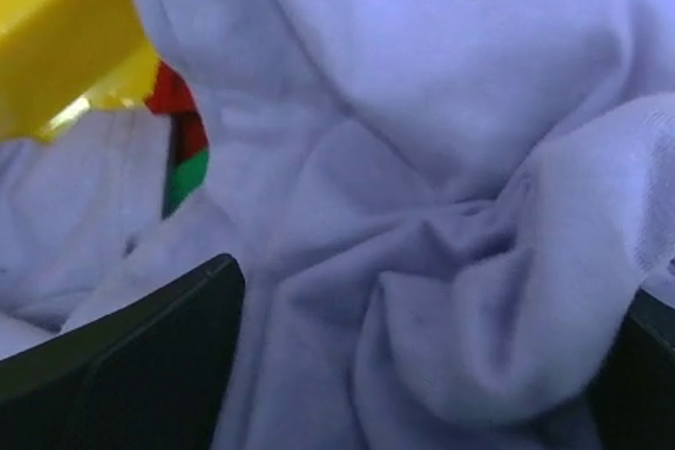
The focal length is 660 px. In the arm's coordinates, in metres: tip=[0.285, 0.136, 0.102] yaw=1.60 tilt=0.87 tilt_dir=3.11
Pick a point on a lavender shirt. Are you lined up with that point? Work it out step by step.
Lavender shirt: pixel (440, 163)
Going straight down, the gripper lands at: (400, 270)
Gap right in the image ~ 0.008 m
Gap up in the image ~ 0.023 m
Image right, in the arm's axes = (cos(yaw), sin(yaw)) = (cos(1.60), sin(1.60)) = (-0.029, 1.000)
Image up, in the arm's axes = (-sin(yaw), cos(yaw)) = (-1.000, -0.029)
Move = gap right * image right + gap up * image up = 0.008 * (-0.029, 1.000) + 0.023 * (-1.000, -0.029) = (-0.023, 0.007) m
Target = tip + move = (0.285, 0.136) + (-0.023, 0.007) = (0.262, 0.143) m
Distance to move = sqrt((-0.023)**2 + 0.007**2) = 0.024 m
Lined up (within 0.02 m)? 0.024 >= 0.02, so no
